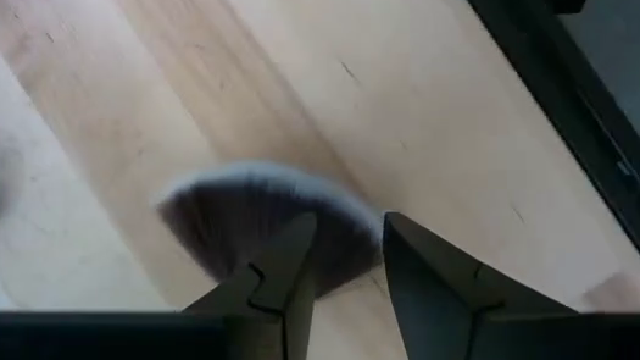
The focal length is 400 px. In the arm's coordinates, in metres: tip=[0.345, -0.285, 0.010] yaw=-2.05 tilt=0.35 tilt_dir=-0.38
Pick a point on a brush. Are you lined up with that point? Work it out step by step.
Brush: at (270, 222)
Going straight down, the gripper lands at: (349, 218)
Offset right in the picture ~ -0.026 m
Offset up in the picture ~ -0.002 m
Picture right, in the arm's axes = (cos(yaw), sin(yaw)) = (cos(-2.05), sin(-2.05)) = (-0.461, -0.887)
Picture up, in the arm's axes = (-sin(yaw), cos(yaw)) = (0.887, -0.461)
Move = offset right * picture right + offset up * picture up = -0.026 * (-0.461, -0.887) + (-0.002) * (0.887, -0.461) = (0.010, 0.024) m
Goal = tip + move = (0.345, -0.285) + (0.010, 0.024) = (0.355, -0.261) m
Distance to move = sqrt(0.010**2 + 0.024**2) = 0.026 m
Lined up (within 0.02 m)? 0.026 >= 0.02, so no
